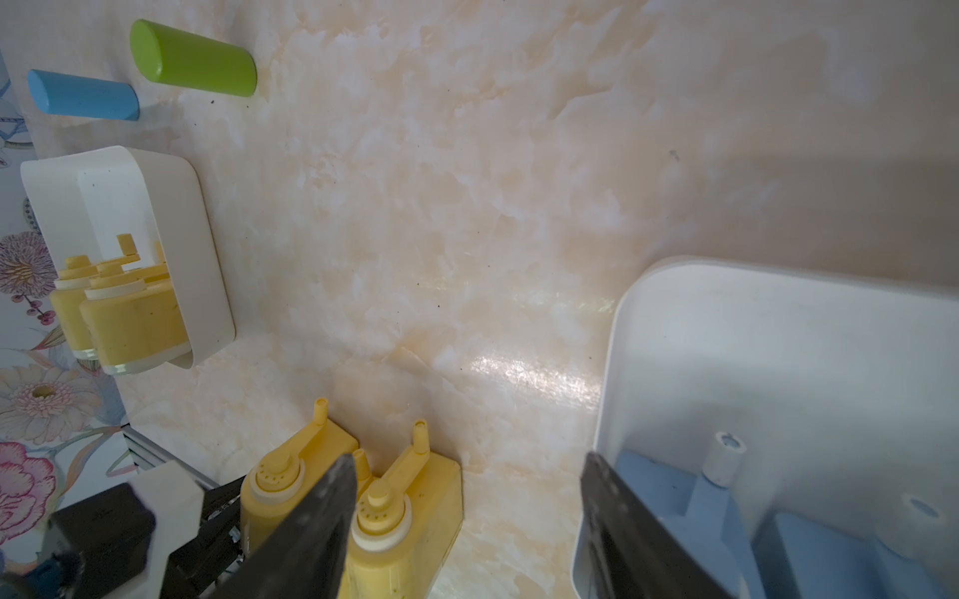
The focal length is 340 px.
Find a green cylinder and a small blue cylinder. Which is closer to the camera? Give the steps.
Green cylinder: pixel (181, 59), depth ≈ 19.6 cm
Small blue cylinder: pixel (75, 96), depth ≈ 27.1 cm
Compare the depths: 19.6 < 27.1
Closer to the camera: green cylinder
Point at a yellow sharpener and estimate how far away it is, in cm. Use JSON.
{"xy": [281, 479], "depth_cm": 22.5}
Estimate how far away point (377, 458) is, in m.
0.290
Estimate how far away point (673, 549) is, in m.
0.068
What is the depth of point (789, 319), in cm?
14.0
